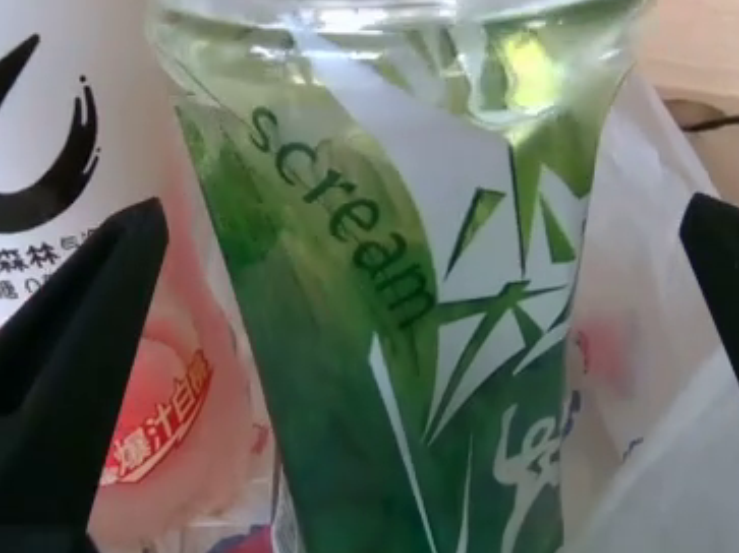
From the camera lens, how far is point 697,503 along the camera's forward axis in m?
0.160

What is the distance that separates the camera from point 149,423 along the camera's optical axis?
158mm

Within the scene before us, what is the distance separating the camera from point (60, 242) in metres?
0.128

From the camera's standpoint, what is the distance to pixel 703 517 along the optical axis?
0.158m

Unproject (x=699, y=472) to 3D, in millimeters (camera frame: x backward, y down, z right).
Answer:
(-165, 49, 82)

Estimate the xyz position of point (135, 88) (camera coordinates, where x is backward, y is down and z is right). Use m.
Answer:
(-0.124, -0.035, -0.044)

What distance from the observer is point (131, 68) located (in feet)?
0.399

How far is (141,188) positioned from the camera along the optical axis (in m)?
0.133

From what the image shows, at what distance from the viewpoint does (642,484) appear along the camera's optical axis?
16.5 cm

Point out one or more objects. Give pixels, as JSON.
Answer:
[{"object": "green-labelled bottle", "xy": [404, 366]}]

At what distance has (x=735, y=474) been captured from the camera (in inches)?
6.42
